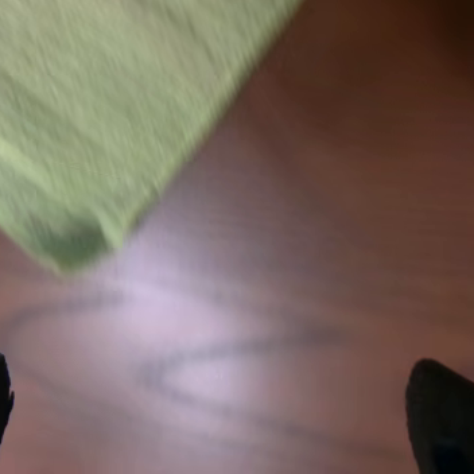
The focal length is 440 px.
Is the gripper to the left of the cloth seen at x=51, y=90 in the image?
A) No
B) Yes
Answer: A
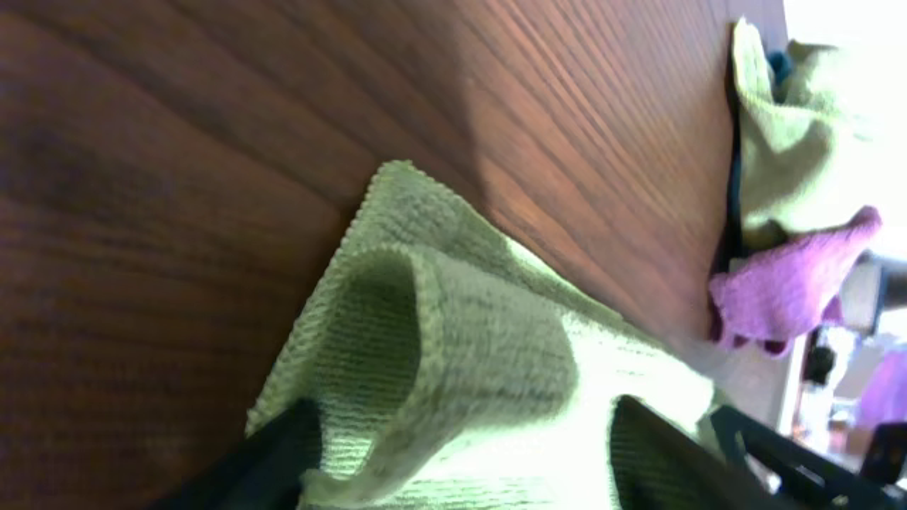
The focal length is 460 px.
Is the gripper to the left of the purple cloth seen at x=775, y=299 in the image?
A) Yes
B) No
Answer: A
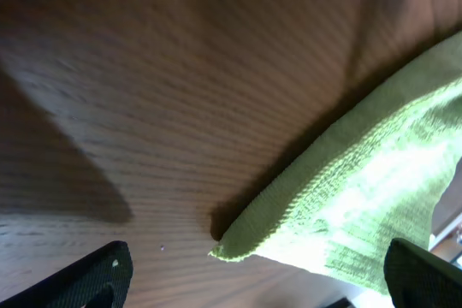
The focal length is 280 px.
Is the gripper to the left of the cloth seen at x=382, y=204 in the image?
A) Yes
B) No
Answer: A
